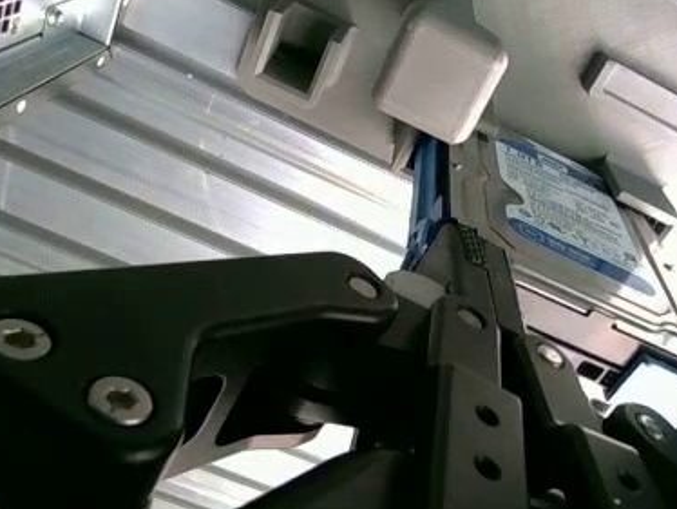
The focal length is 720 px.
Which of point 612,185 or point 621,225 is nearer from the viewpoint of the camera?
point 621,225

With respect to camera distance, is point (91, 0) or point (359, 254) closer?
point (91, 0)

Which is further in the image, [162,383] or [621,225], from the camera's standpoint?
[621,225]

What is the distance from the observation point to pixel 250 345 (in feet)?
0.317

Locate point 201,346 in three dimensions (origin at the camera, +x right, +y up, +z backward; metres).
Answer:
(-0.017, -0.011, -0.089)

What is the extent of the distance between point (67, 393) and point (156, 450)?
10 mm

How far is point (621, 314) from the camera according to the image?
0.685 ft

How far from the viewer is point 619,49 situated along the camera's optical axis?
0.307 metres

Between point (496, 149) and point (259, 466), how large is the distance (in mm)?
267

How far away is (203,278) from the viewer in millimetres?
100

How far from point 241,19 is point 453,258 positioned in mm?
223

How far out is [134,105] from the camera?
35.7cm

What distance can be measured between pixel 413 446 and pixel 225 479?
15.81 inches

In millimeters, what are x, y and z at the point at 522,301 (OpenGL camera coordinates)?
(53, -14, -203)

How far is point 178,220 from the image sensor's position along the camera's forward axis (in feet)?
1.256

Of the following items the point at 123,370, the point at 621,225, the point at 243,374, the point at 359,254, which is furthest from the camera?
the point at 359,254

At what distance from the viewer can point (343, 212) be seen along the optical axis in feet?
1.211

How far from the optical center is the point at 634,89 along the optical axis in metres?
0.307

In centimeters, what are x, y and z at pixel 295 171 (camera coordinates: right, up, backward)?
(-2.0, 4.0, -36.2)

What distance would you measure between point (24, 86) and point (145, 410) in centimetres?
23.1

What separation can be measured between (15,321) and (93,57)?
0.881 feet

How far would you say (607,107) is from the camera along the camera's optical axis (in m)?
0.319

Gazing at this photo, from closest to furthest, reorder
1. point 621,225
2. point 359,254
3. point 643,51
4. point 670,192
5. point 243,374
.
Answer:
point 243,374 < point 621,225 < point 643,51 < point 670,192 < point 359,254
